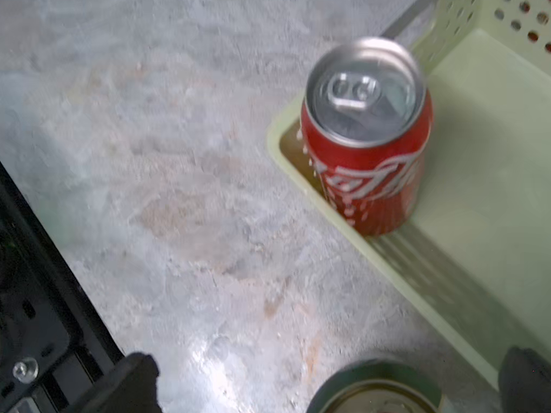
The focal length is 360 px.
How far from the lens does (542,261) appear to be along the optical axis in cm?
22.4

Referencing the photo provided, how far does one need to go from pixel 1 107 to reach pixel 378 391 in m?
0.43

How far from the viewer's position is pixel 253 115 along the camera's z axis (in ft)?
1.08

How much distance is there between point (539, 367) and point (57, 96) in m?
0.44

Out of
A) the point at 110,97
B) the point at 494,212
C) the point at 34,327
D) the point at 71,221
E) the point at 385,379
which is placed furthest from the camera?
the point at 110,97

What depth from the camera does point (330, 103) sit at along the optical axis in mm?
180

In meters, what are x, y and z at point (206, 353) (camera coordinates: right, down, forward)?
(-0.046, 0.096, 0.260)

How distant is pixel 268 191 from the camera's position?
296mm

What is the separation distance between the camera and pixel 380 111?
0.558ft

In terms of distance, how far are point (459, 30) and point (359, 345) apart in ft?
0.79

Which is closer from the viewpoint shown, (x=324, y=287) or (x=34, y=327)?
(x=324, y=287)

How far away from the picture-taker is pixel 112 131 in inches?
14.09

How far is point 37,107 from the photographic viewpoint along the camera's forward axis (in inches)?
15.41

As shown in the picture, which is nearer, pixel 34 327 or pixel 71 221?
pixel 34 327

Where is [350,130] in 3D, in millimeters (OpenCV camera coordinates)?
(37, -34, 172)

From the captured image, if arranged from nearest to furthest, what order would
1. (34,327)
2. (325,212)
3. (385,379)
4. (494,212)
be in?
1. (385,379)
2. (325,212)
3. (494,212)
4. (34,327)

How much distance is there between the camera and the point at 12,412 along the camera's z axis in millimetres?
279

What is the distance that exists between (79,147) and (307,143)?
0.26m

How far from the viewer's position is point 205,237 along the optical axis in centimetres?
29.3

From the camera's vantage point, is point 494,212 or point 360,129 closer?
point 360,129

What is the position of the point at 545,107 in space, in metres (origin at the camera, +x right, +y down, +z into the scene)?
(0.211, -0.072, 0.260)

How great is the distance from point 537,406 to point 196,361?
23.0 centimetres

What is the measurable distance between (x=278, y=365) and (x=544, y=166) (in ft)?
0.77
